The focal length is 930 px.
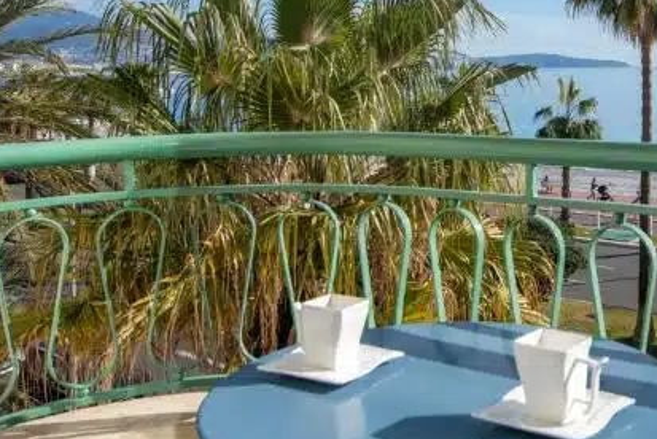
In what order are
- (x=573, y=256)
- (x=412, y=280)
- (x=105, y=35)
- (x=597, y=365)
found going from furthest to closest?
(x=573, y=256), (x=105, y=35), (x=412, y=280), (x=597, y=365)

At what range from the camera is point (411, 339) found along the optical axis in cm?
222

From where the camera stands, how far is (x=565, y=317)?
2375 cm

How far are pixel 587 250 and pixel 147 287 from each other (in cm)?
645

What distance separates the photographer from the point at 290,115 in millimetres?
8582

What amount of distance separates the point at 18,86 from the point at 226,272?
6.58 meters

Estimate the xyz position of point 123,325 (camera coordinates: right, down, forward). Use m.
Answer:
(-1.52, 0.78, 7.80)

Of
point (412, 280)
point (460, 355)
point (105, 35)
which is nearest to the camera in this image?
point (460, 355)

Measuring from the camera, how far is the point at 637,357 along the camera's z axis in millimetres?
1965

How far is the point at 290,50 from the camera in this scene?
874 cm

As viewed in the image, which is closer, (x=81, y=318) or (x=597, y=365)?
(x=597, y=365)

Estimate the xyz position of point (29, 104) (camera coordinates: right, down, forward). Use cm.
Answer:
(-351, -144, 1207)

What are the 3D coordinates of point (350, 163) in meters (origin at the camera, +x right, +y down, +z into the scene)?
(0.20, -0.49, 8.11)

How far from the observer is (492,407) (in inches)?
66.8

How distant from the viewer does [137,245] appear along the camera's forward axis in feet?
27.7

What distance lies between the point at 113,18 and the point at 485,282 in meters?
4.36

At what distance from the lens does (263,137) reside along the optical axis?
328cm

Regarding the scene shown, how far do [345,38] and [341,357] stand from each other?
7.66 m

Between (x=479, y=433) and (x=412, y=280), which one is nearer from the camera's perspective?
(x=479, y=433)

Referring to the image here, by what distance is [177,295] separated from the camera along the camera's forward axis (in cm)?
730

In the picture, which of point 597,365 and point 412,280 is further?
point 412,280

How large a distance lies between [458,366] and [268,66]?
6791 millimetres

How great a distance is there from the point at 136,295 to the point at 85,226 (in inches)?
31.4
